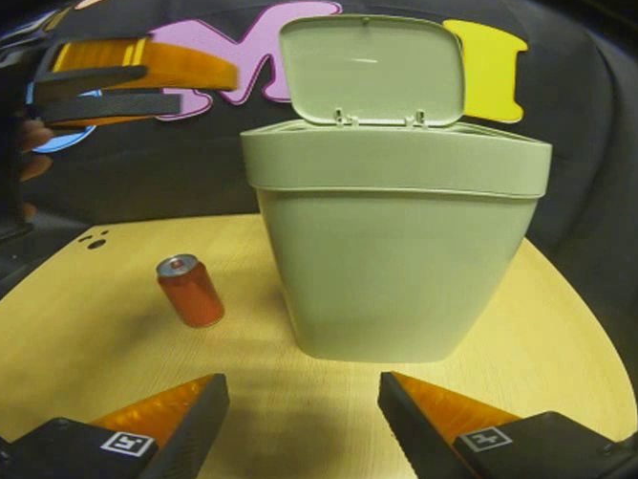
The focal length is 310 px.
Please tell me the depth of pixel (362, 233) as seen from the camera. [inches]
8.4 in

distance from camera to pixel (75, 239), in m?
0.750 m

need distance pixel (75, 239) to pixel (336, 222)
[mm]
966 mm

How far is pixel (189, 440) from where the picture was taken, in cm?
7.8 cm

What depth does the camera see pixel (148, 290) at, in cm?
49.8 cm

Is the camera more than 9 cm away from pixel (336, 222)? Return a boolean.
True

